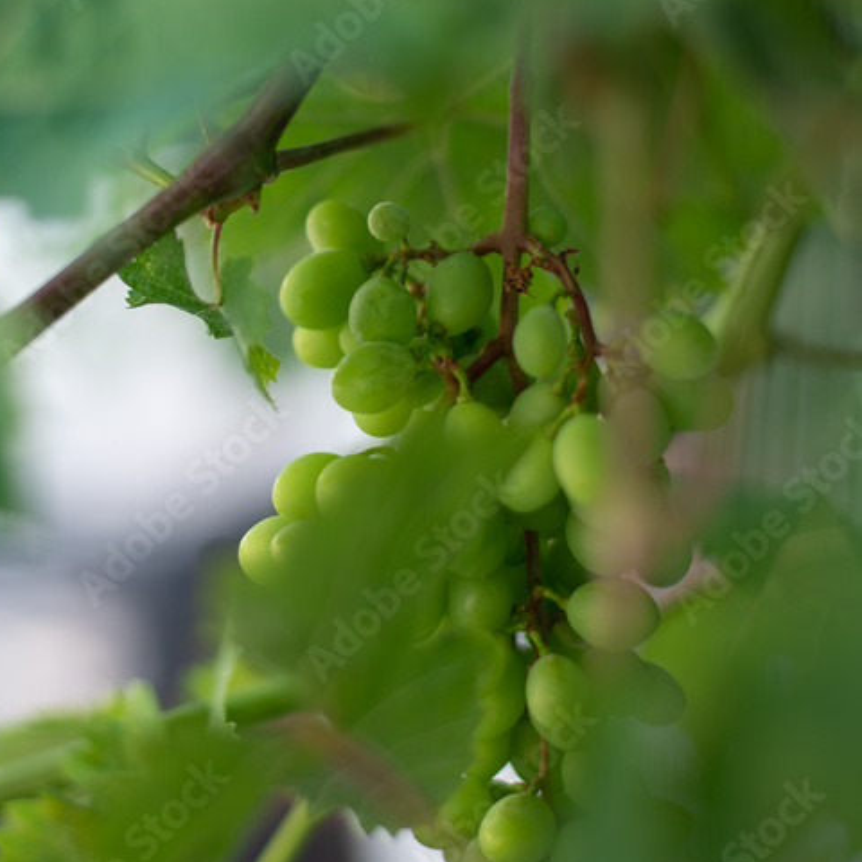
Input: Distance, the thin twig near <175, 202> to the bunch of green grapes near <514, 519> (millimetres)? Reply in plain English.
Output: Straight-line distance, the thin twig near <175, 202> to the bunch of green grapes near <514, 519>: 110 mm.
